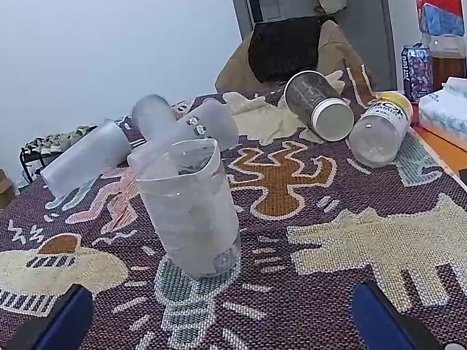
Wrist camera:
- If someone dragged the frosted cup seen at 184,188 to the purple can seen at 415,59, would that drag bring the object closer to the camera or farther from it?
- Farther
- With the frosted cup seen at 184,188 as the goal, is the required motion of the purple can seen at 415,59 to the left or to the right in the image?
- Left
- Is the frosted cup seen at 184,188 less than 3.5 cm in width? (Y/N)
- N
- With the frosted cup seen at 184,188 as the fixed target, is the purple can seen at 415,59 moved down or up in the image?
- Down
